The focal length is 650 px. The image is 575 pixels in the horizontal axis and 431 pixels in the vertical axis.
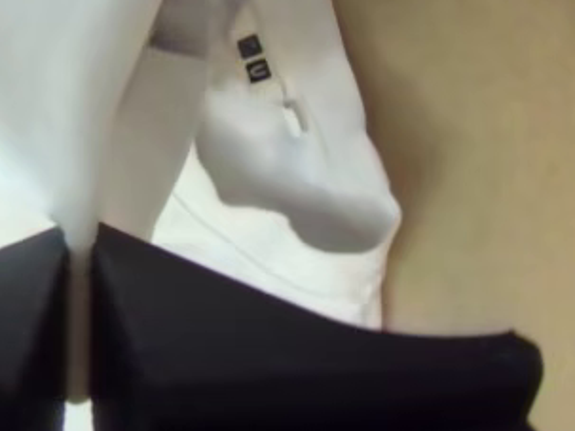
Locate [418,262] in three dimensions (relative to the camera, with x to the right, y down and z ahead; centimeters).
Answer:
(5.4, 2.0, 26.2)

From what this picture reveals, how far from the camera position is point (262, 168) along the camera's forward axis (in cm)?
25.1

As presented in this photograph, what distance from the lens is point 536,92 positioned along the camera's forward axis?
0.240 metres

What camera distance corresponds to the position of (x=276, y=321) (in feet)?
0.208

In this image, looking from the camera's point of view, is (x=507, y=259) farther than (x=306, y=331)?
Yes

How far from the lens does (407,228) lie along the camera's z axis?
0.259 meters

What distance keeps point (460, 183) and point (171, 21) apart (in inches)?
5.09

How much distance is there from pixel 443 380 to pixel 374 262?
0.195 meters

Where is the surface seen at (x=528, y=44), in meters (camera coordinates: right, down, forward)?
(0.097, -0.059, 0.237)

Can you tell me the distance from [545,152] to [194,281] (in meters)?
0.207

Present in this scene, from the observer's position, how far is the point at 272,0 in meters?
0.242

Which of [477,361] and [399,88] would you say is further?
[399,88]

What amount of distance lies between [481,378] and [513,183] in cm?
21.8

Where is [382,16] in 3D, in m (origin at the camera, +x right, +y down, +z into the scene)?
(0.038, -0.073, 0.240)

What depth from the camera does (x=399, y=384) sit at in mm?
45

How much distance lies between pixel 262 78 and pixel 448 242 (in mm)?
99

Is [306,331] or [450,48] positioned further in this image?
[450,48]

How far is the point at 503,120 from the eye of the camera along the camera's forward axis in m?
0.245

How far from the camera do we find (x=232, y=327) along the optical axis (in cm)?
6.1

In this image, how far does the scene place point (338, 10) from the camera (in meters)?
0.242

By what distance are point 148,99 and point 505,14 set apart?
5.50 inches
